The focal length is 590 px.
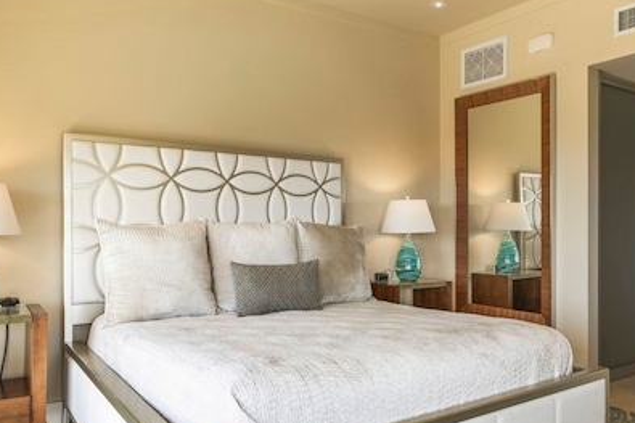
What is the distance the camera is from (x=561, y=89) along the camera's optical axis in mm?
4400

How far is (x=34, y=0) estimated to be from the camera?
11.9ft

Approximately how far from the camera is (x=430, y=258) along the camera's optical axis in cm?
529

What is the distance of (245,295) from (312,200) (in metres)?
1.35

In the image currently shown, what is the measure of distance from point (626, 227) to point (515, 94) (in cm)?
145

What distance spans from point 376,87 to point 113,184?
2.38m

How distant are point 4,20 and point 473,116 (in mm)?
3499

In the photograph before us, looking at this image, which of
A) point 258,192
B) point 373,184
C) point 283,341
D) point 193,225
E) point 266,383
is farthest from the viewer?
point 373,184

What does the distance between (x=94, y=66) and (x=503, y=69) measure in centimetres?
309

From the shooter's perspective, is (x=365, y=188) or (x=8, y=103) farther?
(x=365, y=188)

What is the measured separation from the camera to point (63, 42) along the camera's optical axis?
373 centimetres

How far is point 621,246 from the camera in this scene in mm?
4731

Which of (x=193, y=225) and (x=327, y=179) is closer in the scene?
(x=193, y=225)

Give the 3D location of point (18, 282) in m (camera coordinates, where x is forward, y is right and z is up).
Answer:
(3.54, -1.74, -0.42)

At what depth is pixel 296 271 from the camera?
11.5 ft

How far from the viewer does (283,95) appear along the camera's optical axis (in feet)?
14.9

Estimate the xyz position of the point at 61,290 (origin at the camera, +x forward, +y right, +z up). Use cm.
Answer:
(365, -154, -48)

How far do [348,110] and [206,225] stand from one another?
1.80 meters

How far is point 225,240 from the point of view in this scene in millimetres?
3613

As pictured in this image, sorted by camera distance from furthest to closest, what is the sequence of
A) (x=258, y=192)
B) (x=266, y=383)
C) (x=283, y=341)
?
1. (x=258, y=192)
2. (x=283, y=341)
3. (x=266, y=383)

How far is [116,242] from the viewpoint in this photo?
3.28 meters

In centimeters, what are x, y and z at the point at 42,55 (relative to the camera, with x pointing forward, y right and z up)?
(367, -162, 92)

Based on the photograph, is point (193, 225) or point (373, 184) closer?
point (193, 225)
